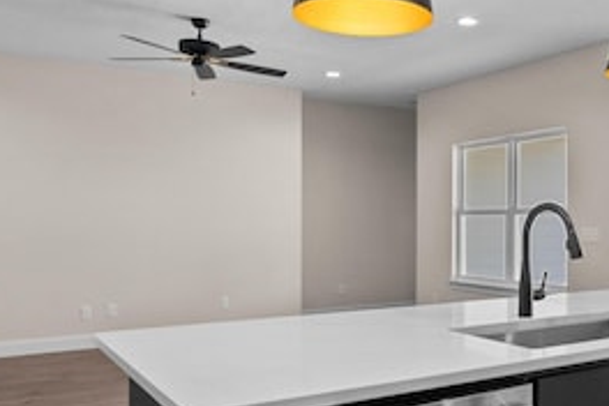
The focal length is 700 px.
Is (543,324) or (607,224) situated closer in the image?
(543,324)

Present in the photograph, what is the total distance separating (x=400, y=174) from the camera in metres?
9.44

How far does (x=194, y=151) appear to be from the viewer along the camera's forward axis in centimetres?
791

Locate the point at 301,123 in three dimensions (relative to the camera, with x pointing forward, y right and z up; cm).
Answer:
(851, 2, 92)

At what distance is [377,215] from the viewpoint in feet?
30.6

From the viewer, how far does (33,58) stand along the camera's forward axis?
7.38m

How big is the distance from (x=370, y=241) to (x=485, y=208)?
7.10 feet

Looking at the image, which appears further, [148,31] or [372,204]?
[372,204]

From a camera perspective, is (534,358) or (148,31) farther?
(148,31)

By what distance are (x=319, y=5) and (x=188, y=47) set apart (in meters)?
3.76

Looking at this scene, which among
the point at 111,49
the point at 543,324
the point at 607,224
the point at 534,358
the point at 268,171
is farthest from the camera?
the point at 268,171

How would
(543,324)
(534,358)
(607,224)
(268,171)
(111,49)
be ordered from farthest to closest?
(268,171), (111,49), (607,224), (543,324), (534,358)

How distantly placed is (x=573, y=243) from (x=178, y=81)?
20.5ft

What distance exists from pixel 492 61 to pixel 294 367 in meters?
5.67

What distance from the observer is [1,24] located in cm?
621

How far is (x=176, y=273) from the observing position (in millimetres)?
7815

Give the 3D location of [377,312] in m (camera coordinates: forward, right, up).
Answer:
(2.55, 0.27, -0.40)

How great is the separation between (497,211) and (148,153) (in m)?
3.64

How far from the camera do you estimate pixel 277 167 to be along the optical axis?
27.2 ft

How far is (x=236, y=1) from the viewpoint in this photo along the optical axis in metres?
5.23

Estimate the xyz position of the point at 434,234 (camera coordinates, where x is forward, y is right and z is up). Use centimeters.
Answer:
(810, 154, -37)

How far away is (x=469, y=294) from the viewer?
753 centimetres

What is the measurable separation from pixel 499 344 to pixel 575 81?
4964 millimetres
